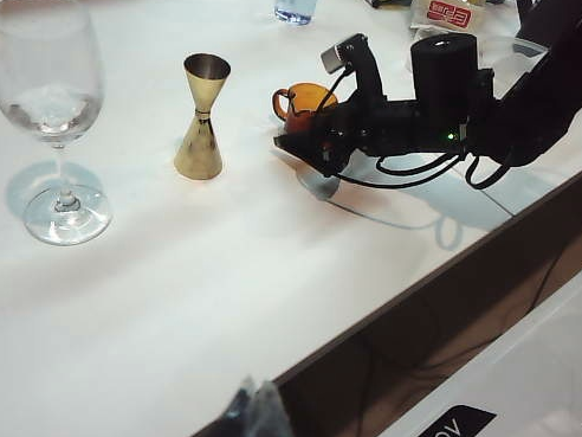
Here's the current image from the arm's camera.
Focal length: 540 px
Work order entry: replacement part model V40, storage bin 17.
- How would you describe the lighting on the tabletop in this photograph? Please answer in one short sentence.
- The tabletop is brightly lit, with visible shadows cast upon it.
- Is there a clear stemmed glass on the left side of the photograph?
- Yes, there is.
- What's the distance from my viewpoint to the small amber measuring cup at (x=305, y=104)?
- About 603 mm.
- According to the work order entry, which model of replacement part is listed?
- Model V40
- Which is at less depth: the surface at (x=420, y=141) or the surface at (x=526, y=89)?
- The surface at (x=526, y=89).
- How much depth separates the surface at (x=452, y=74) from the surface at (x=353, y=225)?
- About 92 mm.
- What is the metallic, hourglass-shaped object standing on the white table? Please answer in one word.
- Jigger
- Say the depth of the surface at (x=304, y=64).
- About 767 mm.
